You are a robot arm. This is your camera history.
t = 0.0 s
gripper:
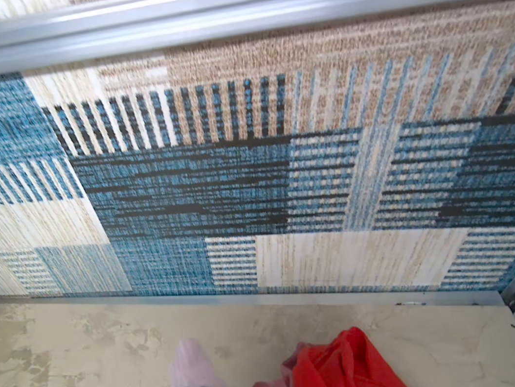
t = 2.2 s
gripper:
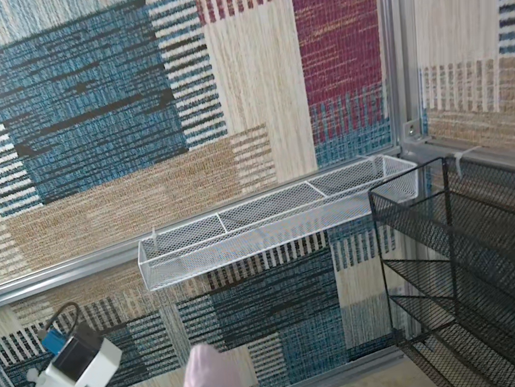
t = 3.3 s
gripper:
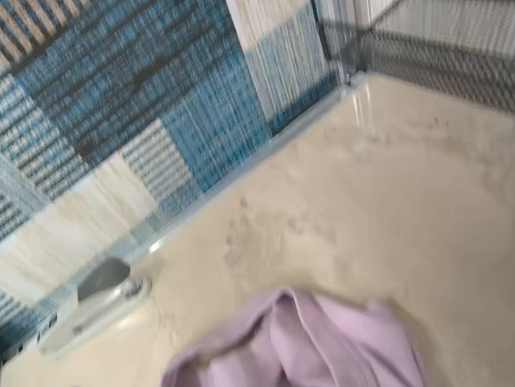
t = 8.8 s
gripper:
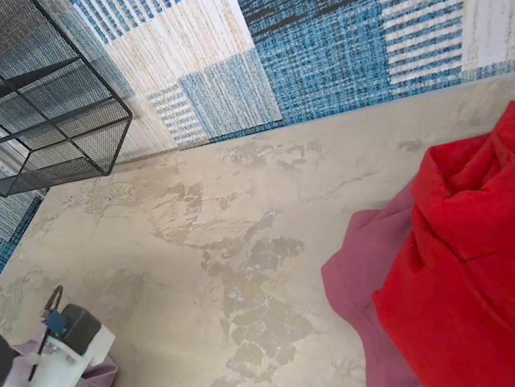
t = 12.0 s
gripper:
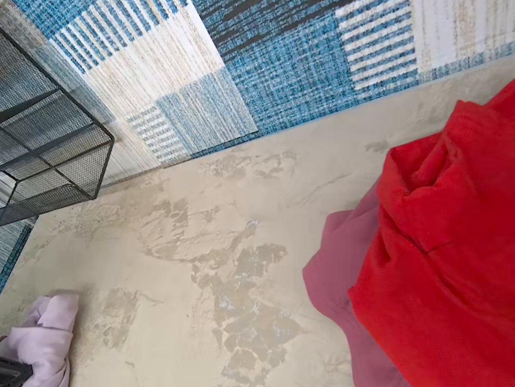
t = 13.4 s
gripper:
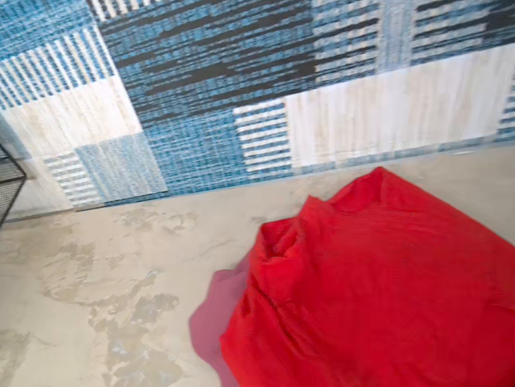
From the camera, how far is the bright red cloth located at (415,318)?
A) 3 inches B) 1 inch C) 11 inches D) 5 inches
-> C
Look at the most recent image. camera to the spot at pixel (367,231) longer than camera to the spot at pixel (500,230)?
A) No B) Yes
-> A
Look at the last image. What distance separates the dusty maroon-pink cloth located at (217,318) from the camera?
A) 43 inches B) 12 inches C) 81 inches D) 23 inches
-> B
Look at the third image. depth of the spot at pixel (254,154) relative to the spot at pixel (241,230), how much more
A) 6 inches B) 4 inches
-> A
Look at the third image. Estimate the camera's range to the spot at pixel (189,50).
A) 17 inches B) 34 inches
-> A
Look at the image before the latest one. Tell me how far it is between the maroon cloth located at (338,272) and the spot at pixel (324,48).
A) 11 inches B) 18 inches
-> A
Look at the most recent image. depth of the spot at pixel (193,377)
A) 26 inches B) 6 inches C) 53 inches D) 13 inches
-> D
